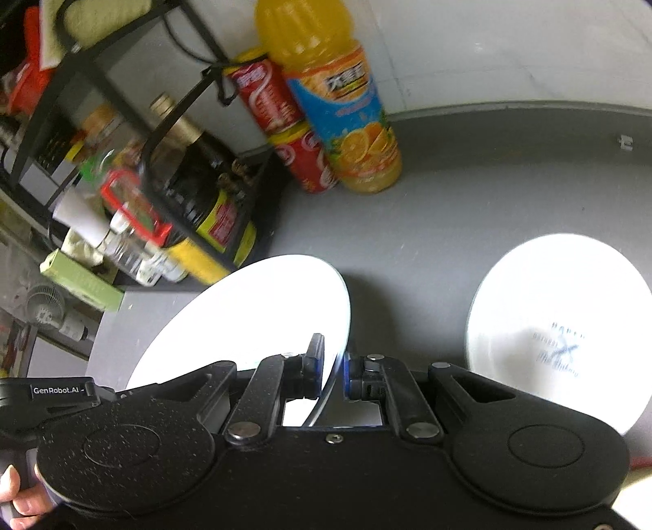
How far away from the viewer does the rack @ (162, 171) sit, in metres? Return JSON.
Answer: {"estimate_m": 0.23}
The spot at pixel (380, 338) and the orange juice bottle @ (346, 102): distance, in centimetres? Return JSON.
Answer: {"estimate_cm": 21}
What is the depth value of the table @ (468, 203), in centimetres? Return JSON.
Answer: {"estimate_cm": 28}
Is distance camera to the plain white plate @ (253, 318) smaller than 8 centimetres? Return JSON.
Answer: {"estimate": false}
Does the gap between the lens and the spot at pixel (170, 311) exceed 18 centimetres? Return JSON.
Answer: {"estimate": true}
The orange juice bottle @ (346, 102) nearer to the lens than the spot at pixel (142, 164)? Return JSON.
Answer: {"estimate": false}
